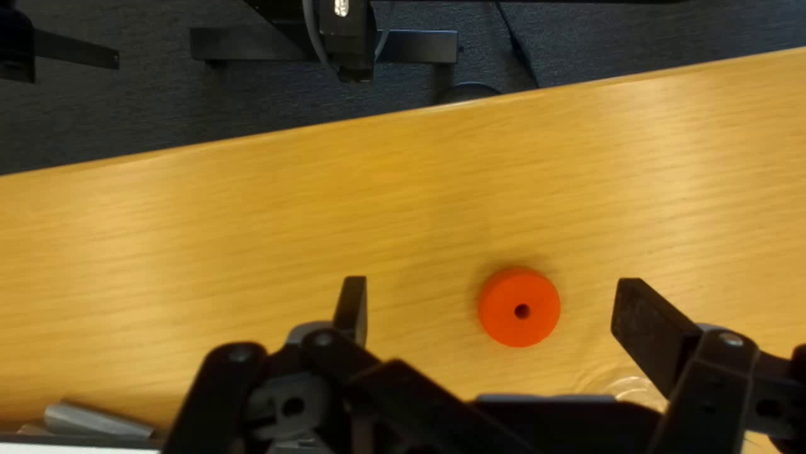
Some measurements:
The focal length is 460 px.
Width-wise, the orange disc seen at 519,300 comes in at 36 millimeters.
